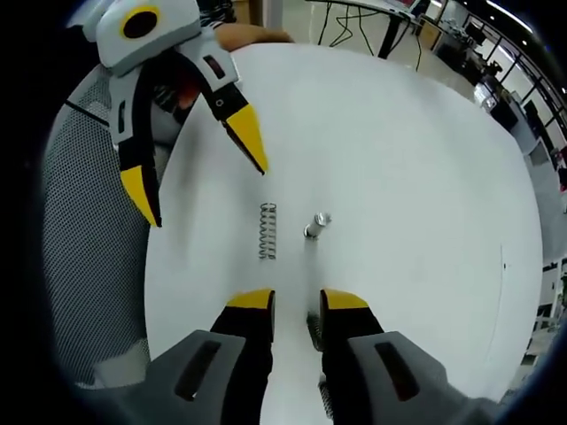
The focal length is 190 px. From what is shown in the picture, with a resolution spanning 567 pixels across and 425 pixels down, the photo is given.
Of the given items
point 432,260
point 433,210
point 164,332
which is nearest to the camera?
point 164,332

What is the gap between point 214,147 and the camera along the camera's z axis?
0.681 ft

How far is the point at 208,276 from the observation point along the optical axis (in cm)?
16.2

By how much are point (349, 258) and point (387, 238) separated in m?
0.05

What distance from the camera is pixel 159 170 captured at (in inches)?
7.93

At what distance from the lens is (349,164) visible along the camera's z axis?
20.5cm

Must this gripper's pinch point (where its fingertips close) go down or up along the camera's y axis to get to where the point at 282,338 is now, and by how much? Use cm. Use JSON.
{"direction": "down", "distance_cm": 5.8}

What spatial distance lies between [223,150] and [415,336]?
31.7cm

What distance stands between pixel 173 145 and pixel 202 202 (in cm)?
11.2

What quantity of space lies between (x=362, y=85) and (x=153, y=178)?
33.4 centimetres

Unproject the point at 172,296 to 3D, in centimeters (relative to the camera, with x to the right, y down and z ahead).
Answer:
(-12.4, 9.0, 15.3)

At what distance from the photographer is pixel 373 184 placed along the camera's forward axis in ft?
0.65

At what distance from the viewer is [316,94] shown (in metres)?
0.24

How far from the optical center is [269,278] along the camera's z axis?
165mm

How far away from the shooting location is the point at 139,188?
97mm

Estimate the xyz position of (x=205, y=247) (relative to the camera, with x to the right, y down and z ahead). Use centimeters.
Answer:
(-8.6, 3.7, 17.1)

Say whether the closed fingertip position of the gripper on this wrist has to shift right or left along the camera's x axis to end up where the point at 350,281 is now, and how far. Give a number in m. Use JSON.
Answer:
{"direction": "right", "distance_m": 0.053}

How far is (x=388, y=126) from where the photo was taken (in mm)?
229

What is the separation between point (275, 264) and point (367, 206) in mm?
112

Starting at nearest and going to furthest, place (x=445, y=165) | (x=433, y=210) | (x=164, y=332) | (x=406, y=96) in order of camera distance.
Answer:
(x=164, y=332)
(x=433, y=210)
(x=445, y=165)
(x=406, y=96)

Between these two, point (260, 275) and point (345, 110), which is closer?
point (260, 275)

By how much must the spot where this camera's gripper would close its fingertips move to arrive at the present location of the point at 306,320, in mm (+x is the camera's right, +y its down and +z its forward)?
(10, 41, 27)

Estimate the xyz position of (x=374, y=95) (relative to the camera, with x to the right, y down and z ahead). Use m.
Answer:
(0.140, -0.195, 0.252)

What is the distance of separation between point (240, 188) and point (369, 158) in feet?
0.51

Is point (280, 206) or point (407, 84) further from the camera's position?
point (407, 84)

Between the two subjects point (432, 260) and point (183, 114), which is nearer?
point (432, 260)

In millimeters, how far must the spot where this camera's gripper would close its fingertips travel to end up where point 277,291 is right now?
41
